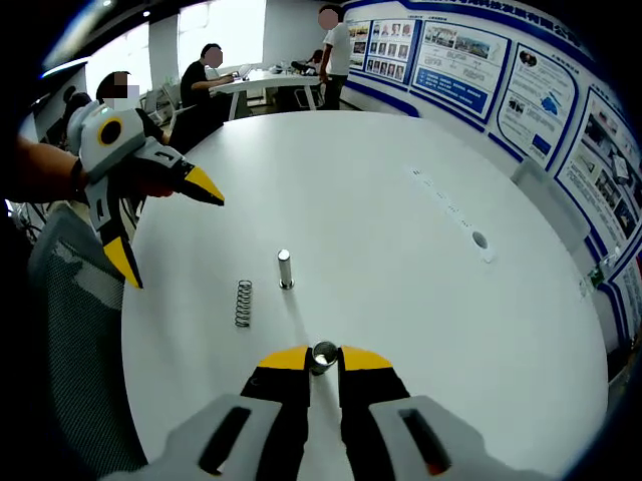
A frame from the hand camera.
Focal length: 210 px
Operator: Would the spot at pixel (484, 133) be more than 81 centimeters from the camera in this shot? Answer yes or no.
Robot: Yes.
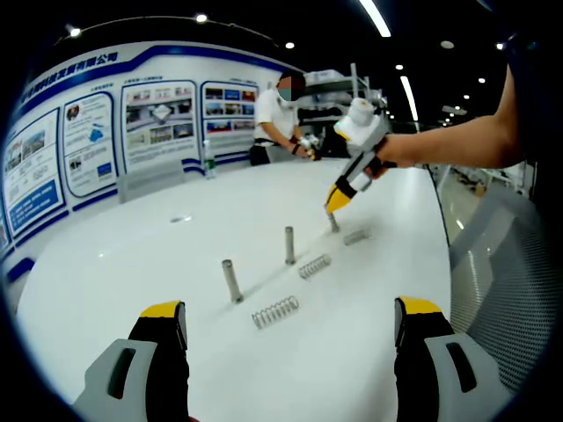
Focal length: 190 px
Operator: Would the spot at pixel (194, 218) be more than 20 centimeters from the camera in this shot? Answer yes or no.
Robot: Yes.
